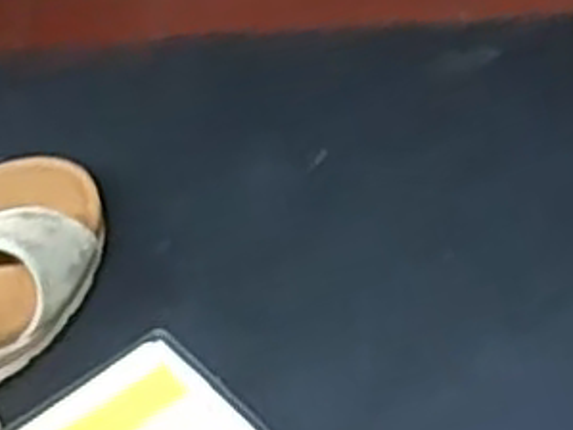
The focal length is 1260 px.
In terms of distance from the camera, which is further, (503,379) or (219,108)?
(219,108)

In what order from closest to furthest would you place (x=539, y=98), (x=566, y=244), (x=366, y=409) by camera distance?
(x=366, y=409) < (x=566, y=244) < (x=539, y=98)

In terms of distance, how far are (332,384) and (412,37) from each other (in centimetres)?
20.9

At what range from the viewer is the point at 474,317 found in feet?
1.69

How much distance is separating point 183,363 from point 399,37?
21.3cm

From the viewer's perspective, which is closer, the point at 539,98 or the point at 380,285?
the point at 380,285

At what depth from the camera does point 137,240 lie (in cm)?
56.3

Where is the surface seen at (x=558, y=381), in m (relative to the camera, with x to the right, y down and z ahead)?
(0.109, 0.066, 0.494)

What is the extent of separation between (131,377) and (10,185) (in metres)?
0.11

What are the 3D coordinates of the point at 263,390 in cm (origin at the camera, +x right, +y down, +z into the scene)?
(-0.9, 7.1, 50.7)

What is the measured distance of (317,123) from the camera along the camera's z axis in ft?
1.94

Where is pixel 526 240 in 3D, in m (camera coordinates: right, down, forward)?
(0.104, 0.011, 0.543)

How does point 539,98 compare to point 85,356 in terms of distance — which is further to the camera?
point 539,98

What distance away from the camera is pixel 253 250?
1.803 ft

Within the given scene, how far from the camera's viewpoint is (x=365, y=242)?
54.5 centimetres

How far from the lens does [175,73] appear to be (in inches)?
24.34

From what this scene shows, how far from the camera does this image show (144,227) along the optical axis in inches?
22.32

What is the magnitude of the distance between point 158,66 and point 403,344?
20.2 centimetres

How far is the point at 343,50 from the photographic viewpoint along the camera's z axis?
626 mm

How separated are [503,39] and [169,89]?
167 millimetres

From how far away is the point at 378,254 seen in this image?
0.54 metres

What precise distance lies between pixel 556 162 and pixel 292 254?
130mm

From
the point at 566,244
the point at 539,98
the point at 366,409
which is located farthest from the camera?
the point at 539,98
